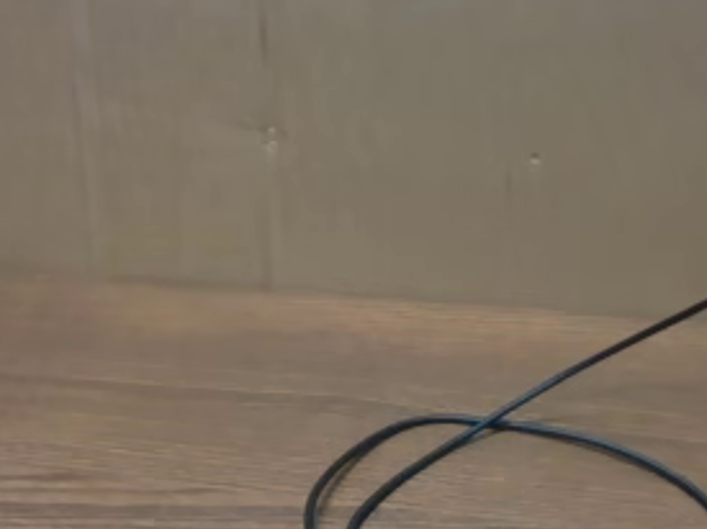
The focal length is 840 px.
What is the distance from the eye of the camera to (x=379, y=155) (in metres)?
0.614

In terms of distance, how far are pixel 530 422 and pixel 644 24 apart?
27.5cm

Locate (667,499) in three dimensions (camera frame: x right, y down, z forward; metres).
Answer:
(0.159, 0.119, 0.408)

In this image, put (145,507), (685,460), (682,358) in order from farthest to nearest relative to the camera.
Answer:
1. (682,358)
2. (685,460)
3. (145,507)

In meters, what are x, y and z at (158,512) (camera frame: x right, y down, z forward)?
(-0.094, 0.121, 0.402)

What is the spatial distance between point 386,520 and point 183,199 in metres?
0.343

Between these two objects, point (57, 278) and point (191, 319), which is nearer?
point (191, 319)

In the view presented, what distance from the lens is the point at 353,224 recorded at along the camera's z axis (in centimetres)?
63.5

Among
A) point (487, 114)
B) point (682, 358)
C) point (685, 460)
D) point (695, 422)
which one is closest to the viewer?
point (685, 460)

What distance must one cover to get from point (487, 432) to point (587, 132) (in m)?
0.236

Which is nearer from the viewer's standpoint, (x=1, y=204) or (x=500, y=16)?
(x=500, y=16)

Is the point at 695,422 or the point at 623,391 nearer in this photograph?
the point at 695,422

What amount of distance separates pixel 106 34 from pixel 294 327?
251 mm

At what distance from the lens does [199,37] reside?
2.001 feet

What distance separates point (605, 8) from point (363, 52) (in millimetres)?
164

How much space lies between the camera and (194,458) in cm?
44.4

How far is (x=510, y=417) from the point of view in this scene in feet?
1.587

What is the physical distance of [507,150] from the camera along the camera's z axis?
0.595m

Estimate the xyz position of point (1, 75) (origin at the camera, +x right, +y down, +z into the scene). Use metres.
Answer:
(-0.262, -0.140, 0.645)

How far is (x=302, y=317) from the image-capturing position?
2.005 feet

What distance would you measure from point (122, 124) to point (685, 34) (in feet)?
1.327

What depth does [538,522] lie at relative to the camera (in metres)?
0.391

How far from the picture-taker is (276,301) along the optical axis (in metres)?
0.636
